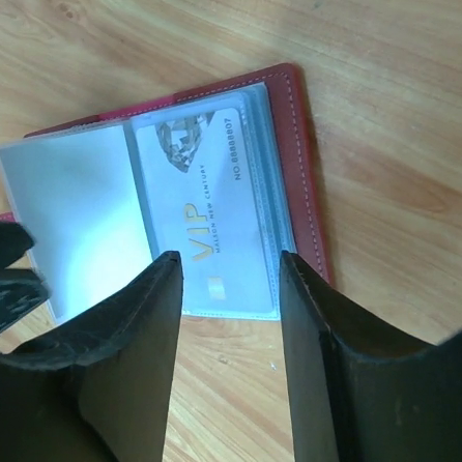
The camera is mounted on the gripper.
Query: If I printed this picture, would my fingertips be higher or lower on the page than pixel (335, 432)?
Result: higher
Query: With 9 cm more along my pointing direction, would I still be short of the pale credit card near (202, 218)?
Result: no
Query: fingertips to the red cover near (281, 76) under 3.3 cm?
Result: no
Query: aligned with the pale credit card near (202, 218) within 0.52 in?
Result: no
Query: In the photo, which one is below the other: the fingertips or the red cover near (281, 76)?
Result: the fingertips
